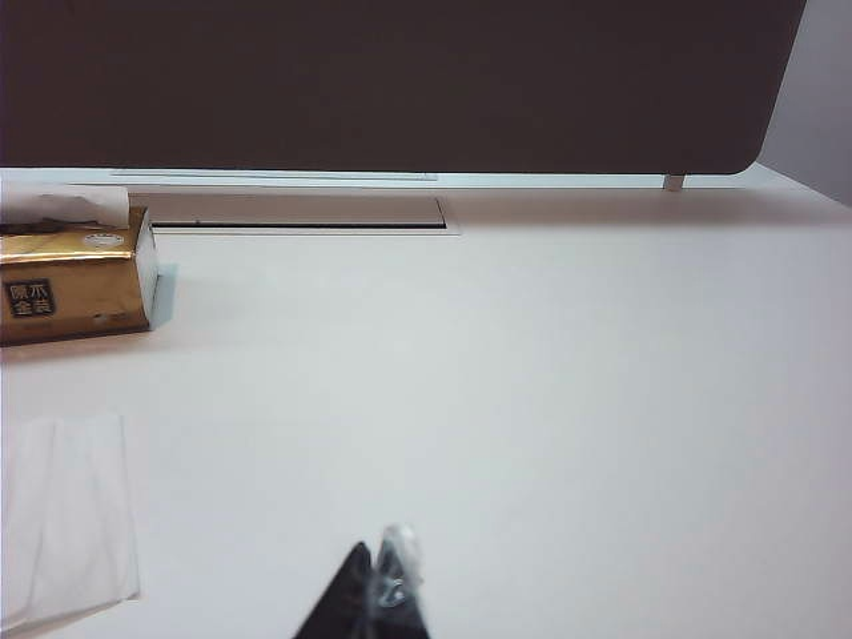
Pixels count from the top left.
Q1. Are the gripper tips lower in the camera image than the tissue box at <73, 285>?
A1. yes

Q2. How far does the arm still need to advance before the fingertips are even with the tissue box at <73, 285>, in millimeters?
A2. 285

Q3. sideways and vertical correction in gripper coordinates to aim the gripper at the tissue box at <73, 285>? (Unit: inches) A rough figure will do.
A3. 9 left and 4 down

